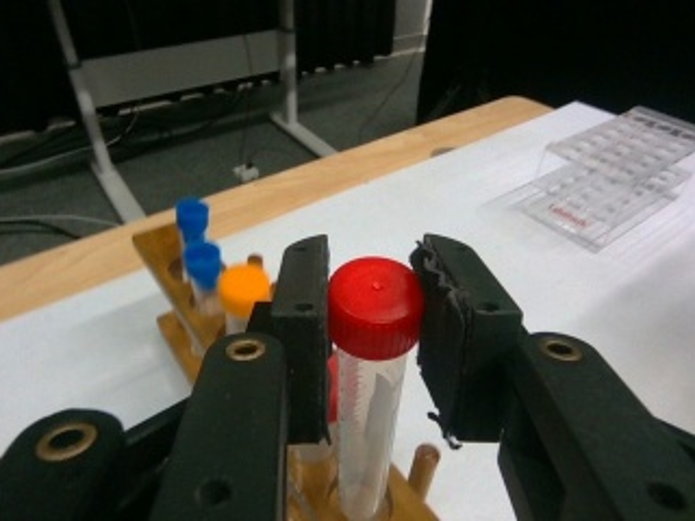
Question: Looking at this photo, what's the depth of the surface at <570, 146>?
Answer: 1.4 feet

Question: Is the surface at <559, 322> nearer to the camera than the surface at <31, 116>, or the other way round?
Answer: the surface at <559, 322>

Question: I want to know how far the surface at <233, 20> is from the camera.
Answer: 6.3 feet

Question: What is the depth value of the surface at <376, 83>?
Answer: 7.9 feet

